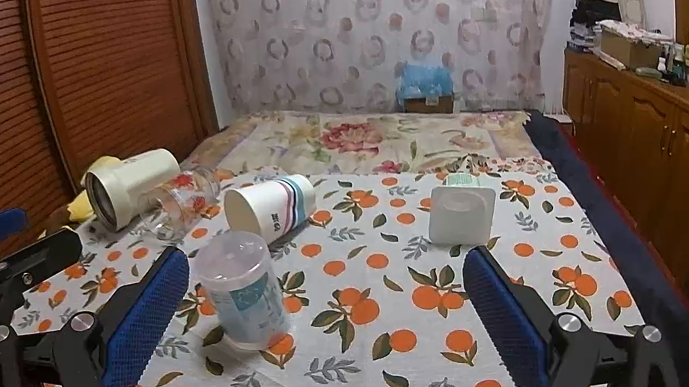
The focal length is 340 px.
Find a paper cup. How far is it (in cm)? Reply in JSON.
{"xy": [271, 208], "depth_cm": 33.4}
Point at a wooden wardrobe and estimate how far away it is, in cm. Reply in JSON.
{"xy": [44, 44], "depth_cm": 67.6}
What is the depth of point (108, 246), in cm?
37.5
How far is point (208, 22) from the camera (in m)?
2.241
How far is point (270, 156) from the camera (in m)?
1.247
